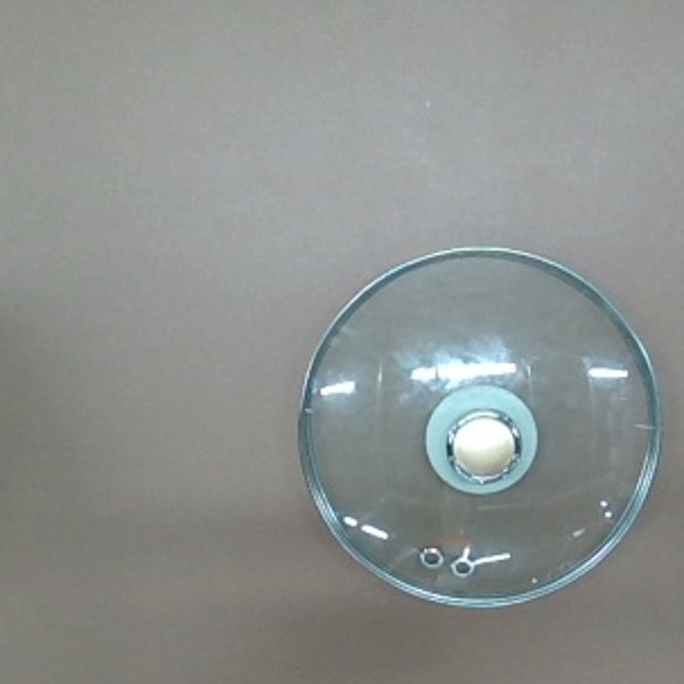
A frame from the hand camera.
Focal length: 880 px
Viewed in portrait after an anticlockwise quarter-turn, does the lid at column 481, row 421 lie toward the top or bottom?
Top.
To centre the lid in view, should the wrist camera pan right or left?
Right.
